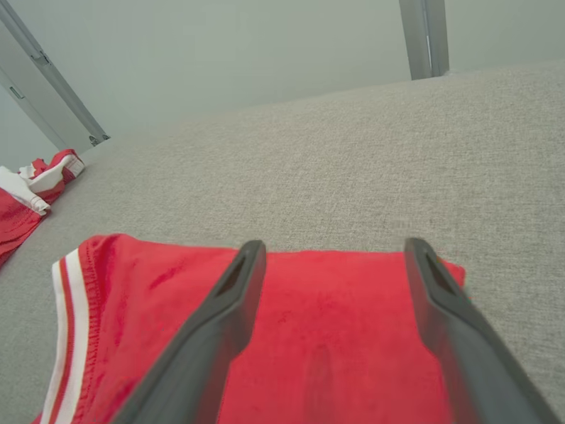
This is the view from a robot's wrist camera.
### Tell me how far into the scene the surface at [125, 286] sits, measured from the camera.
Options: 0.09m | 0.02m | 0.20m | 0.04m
0.20m

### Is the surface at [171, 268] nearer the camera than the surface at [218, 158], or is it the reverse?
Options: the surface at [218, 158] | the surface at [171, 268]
the surface at [171, 268]

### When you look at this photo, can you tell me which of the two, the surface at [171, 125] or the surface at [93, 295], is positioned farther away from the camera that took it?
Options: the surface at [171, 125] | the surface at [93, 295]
the surface at [171, 125]

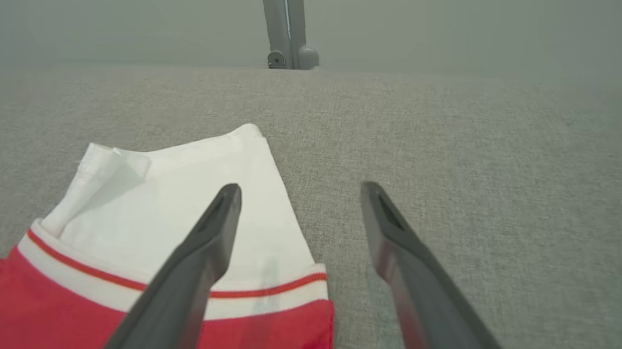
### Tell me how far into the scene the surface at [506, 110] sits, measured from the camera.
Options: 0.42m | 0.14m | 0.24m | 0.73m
0.24m

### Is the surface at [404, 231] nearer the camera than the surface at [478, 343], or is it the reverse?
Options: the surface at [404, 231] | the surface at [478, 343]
the surface at [478, 343]

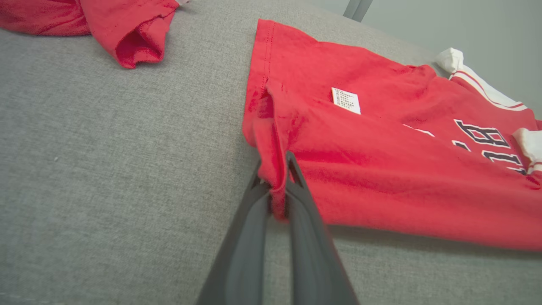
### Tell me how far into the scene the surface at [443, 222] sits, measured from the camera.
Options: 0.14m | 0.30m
0.14m

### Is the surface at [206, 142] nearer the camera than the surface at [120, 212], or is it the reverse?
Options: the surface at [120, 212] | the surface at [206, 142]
the surface at [120, 212]

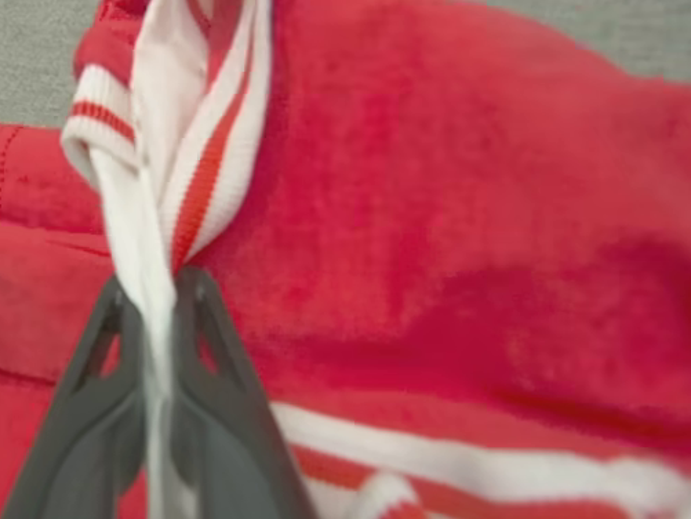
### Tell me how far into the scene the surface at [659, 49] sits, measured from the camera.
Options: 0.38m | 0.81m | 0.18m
0.18m

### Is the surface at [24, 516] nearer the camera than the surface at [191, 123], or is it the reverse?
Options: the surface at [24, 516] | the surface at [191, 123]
the surface at [24, 516]

